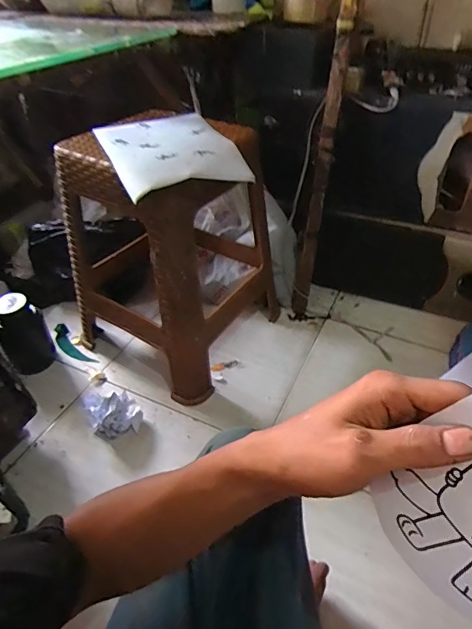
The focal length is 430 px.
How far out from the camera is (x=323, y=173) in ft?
2.909

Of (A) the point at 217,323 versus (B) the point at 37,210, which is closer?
(A) the point at 217,323

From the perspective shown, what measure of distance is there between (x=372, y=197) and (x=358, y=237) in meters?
0.112

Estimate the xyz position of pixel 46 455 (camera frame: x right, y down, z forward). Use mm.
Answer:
(-352, 259, 826)

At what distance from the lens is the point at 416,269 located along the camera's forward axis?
1.021 m

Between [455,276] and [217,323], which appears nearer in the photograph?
[217,323]

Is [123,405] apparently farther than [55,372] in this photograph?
No

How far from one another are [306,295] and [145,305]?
1.400 ft

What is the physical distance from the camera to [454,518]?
0.246 metres

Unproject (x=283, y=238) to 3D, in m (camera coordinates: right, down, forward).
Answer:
(0.117, -0.190, 1.032)

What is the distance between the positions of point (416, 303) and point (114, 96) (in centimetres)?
107.0

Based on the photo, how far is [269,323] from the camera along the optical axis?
1.055m

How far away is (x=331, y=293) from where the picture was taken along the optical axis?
113.9cm

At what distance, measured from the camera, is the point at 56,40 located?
734 millimetres

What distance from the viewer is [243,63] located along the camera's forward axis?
3.079 ft

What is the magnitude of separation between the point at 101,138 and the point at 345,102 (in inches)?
18.72

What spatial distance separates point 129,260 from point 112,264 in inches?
1.71

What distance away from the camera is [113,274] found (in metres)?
1.027

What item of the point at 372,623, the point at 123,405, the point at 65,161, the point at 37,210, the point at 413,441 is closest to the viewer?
the point at 413,441

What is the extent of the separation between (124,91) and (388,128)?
851mm

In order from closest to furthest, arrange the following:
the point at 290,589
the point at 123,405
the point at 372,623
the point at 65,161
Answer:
the point at 290,589, the point at 372,623, the point at 65,161, the point at 123,405

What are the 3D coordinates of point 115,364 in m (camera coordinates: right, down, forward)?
(-0.271, 0.110, 0.980)

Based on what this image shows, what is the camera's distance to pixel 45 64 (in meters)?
0.576
